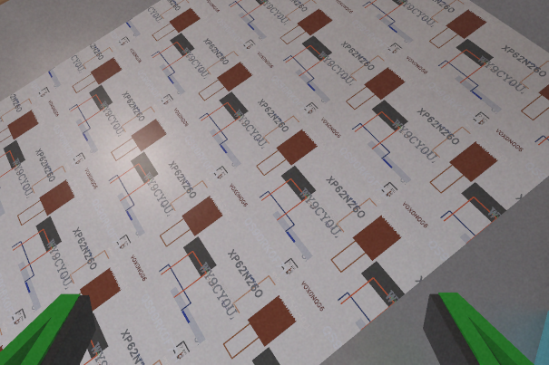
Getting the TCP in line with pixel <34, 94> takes 129 mm left and 14 mm up.
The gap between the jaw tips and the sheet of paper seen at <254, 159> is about 101 mm.
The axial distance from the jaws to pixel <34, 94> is 152 mm.
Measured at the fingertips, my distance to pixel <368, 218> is 88 mm.
